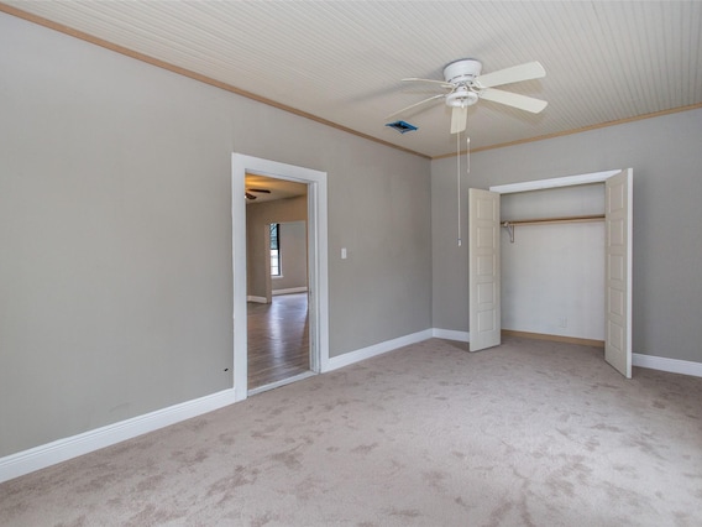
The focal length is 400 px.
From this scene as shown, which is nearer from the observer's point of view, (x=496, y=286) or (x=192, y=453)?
(x=192, y=453)

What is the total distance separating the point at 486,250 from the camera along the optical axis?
16.8 ft

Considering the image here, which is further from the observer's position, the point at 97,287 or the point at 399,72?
the point at 399,72

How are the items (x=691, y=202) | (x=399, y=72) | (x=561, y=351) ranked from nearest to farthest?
(x=399, y=72) < (x=691, y=202) < (x=561, y=351)

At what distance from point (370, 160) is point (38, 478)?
13.6 ft

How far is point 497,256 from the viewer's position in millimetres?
5320

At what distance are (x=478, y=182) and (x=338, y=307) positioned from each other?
272 centimetres

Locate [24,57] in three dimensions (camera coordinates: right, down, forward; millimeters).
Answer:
(-1911, -1201, 2267)

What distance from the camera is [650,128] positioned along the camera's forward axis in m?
4.37

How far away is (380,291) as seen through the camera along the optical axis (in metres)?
5.00

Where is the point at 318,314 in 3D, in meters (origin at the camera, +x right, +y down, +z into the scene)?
(-0.35, 0.54, 4.20)

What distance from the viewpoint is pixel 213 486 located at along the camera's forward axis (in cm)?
213

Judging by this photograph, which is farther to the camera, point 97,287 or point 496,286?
point 496,286

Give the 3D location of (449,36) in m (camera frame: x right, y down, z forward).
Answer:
(0.63, -1.46, 2.63)

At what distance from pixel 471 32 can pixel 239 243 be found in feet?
7.48

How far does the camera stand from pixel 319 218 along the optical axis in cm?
422

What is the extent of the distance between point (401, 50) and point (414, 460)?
8.79 ft

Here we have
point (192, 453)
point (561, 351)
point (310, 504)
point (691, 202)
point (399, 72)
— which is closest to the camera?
point (310, 504)

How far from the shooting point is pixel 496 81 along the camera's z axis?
2.69 metres

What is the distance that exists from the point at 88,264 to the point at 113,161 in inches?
27.6

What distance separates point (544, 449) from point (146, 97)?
357cm

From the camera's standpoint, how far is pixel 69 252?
2.43 m

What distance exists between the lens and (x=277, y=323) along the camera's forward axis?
7166mm
